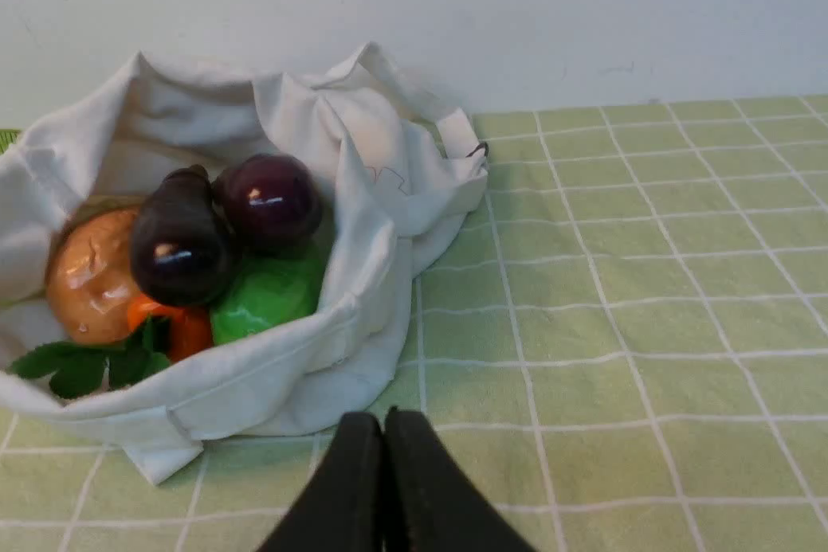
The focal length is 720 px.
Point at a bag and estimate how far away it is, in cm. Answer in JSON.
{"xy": [182, 112], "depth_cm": 38.7}
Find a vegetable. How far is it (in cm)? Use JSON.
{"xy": [186, 252], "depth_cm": 29.3}
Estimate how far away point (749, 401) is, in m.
0.329
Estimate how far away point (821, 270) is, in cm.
40.0
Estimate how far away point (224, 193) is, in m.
0.337
